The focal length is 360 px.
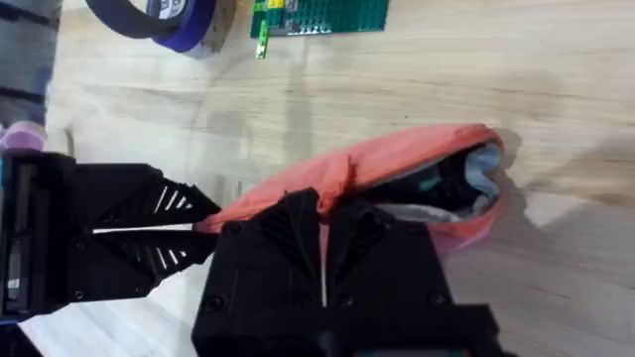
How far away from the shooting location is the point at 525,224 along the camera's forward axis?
23.7cm

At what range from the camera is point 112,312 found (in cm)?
53.4

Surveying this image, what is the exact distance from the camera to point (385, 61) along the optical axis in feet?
0.993

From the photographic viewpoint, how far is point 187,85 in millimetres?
462

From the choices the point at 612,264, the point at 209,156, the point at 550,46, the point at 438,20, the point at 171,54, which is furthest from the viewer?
the point at 171,54

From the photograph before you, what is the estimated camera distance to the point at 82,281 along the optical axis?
0.229 meters

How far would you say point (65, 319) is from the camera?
62.0 cm

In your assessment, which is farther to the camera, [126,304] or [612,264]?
[126,304]

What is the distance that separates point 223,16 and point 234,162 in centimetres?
16.5

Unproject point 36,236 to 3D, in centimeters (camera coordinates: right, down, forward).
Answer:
(-16.8, 3.7, 21.3)

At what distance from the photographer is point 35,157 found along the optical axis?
220 millimetres

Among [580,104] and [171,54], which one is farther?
[171,54]

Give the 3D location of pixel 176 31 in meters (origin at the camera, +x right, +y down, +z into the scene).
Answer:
(-0.156, -0.153, 0.389)

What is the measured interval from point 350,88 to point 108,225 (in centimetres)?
21.4

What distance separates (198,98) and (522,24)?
34.9cm

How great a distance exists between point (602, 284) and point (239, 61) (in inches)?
14.73

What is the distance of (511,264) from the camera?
24.0 centimetres

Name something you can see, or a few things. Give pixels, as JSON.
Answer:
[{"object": "bag", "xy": [397, 159]}]
